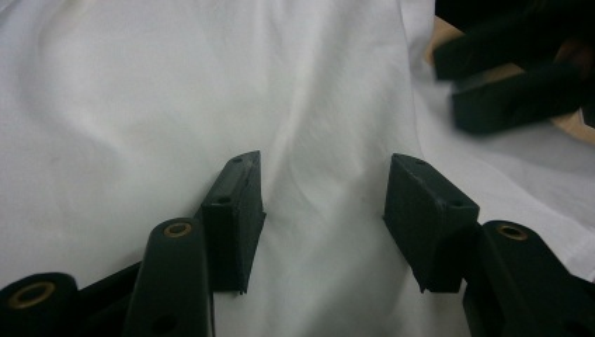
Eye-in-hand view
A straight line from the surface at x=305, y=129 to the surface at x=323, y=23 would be 2.3 inches long.
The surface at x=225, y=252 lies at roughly 3.1 inches from the camera.
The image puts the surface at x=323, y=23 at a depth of 6.1 inches.
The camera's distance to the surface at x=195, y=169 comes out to 5.2 inches.
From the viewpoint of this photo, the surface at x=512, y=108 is 4.7 inches away.
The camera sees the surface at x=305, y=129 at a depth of 5.6 inches.
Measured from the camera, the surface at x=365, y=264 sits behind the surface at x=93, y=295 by 1.8 inches.
